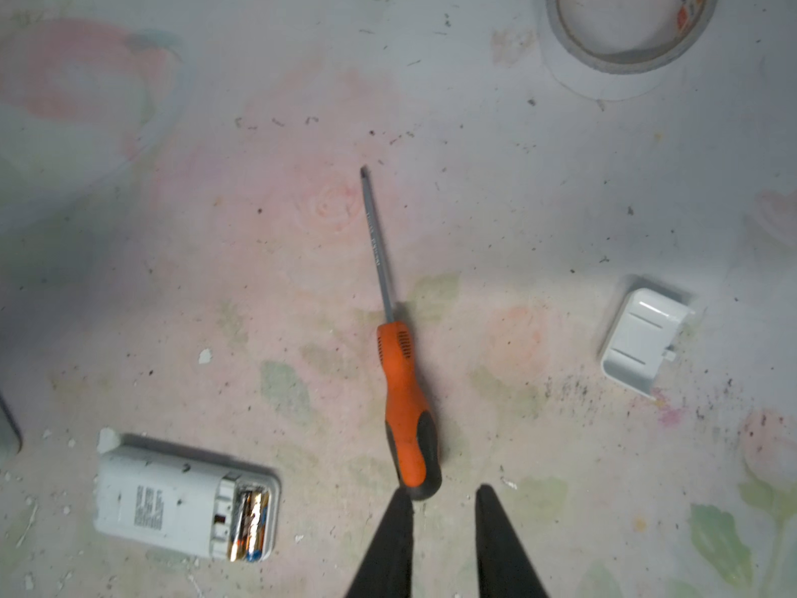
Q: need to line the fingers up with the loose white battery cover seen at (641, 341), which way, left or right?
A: right
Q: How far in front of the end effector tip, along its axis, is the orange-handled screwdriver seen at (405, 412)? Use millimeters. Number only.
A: 94
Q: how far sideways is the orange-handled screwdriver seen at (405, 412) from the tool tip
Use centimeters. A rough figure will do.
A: left: 2
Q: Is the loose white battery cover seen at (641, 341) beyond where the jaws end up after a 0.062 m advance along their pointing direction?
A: Yes
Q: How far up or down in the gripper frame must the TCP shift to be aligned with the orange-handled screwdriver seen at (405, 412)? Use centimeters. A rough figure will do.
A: down: 5
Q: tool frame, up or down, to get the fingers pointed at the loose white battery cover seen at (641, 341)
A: down
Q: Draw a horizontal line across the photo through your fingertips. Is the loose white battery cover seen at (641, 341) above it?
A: Yes
